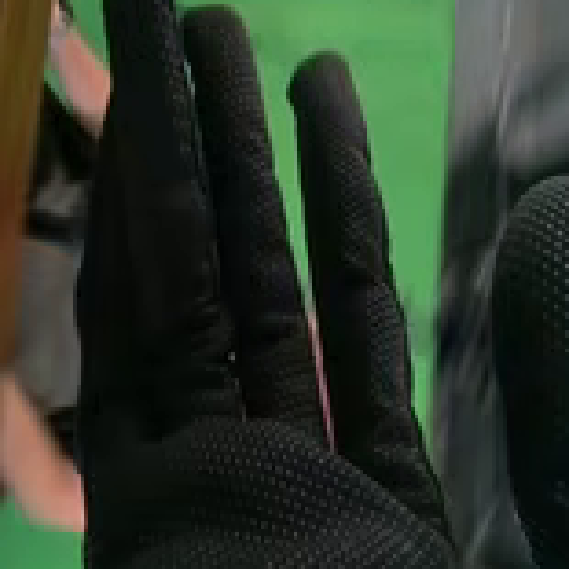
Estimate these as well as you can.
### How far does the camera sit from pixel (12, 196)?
Around 0.405 m.

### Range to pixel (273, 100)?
I'd estimate 1.253 m.

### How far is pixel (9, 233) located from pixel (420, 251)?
I get 1.310 m.

